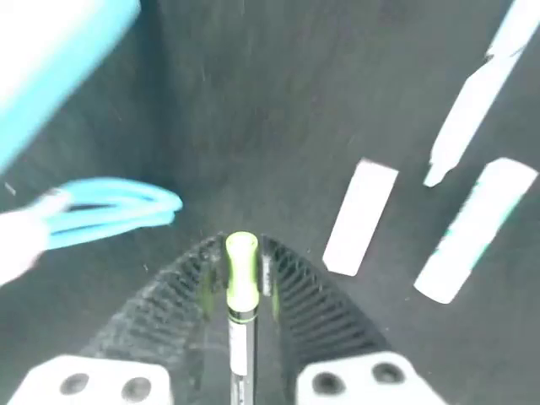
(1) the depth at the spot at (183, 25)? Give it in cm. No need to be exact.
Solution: 20 cm
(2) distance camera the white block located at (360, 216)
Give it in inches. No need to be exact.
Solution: 9 in
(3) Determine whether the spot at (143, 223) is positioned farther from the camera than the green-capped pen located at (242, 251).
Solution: yes
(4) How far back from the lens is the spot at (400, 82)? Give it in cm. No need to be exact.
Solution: 21 cm
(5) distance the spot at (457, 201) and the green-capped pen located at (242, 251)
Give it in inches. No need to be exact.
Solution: 6 in
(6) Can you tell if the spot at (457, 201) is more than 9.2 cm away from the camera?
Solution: yes
